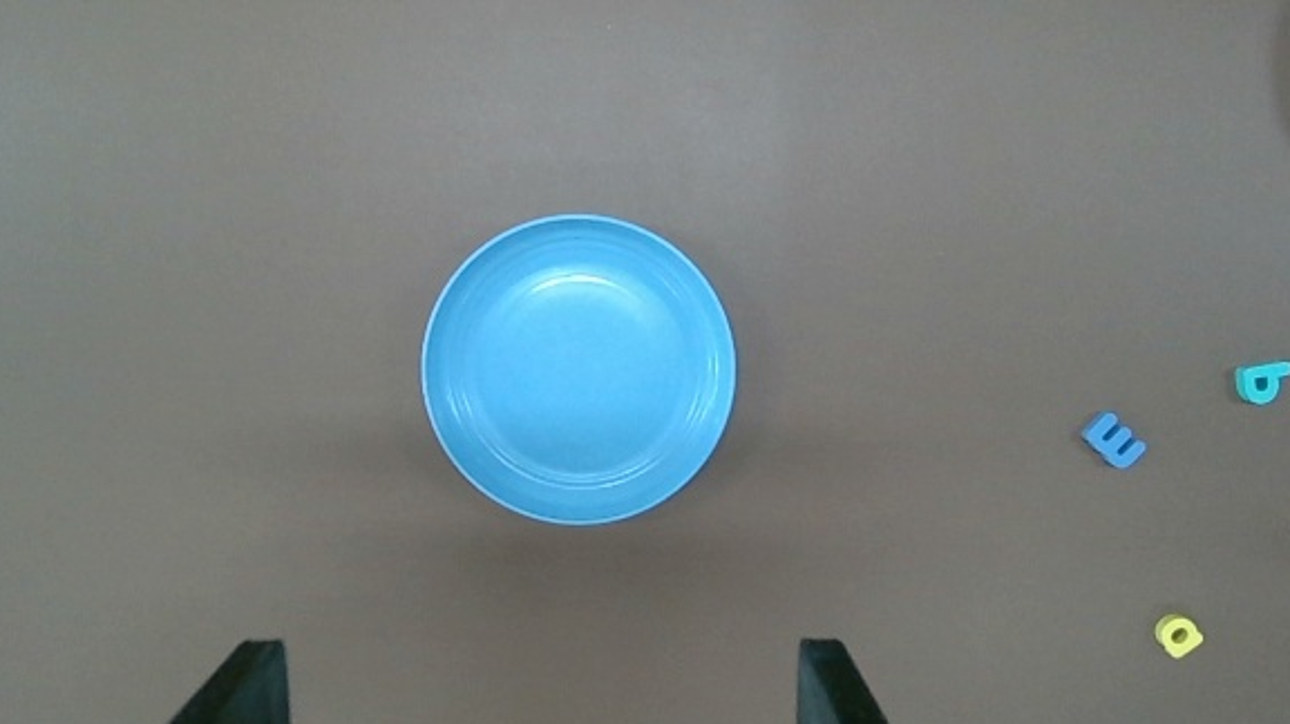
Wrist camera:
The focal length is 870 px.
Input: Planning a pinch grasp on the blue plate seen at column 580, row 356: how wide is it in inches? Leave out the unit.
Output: 7.7
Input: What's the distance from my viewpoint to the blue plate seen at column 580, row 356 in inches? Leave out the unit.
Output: 22.1
